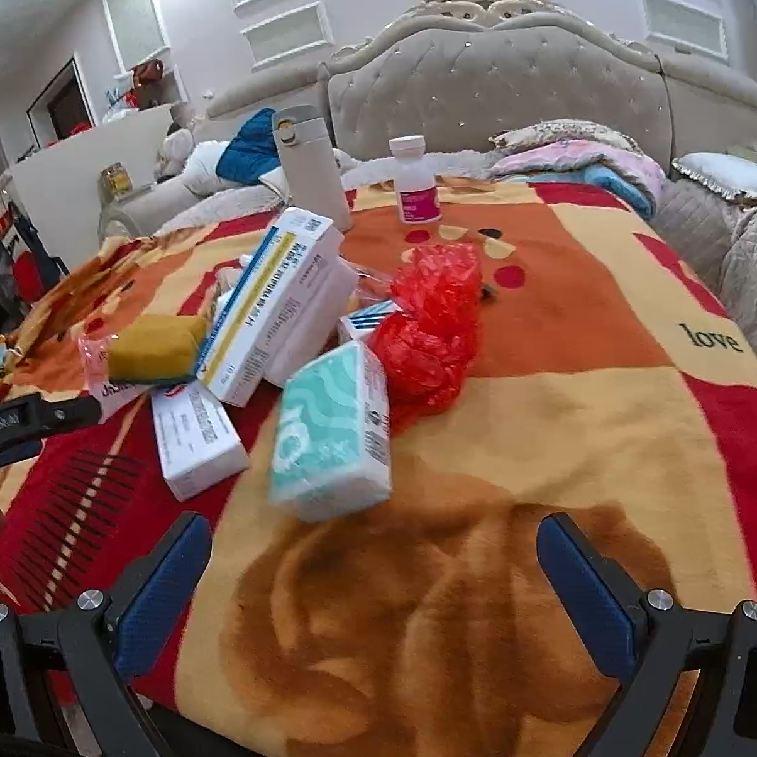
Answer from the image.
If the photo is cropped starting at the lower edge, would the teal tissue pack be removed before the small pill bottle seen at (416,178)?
Yes.
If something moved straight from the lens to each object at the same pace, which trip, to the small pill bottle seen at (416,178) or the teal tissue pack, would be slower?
The small pill bottle.
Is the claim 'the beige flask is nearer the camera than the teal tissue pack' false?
Yes.
